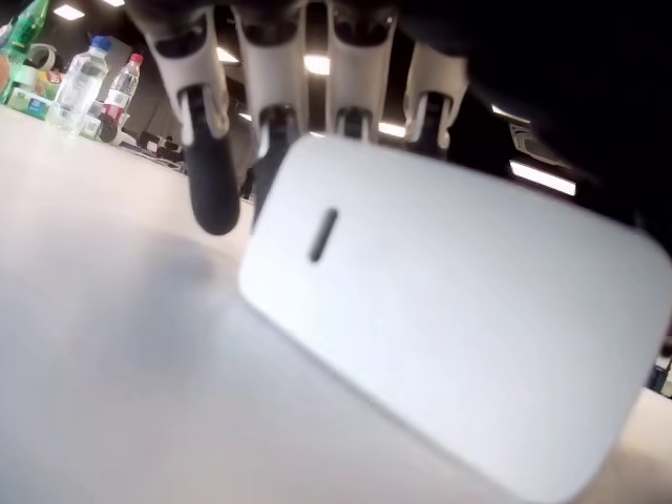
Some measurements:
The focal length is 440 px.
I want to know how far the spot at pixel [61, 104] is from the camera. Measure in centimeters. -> 50 cm
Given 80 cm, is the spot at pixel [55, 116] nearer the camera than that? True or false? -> true
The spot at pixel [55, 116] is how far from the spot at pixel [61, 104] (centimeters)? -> 2 cm
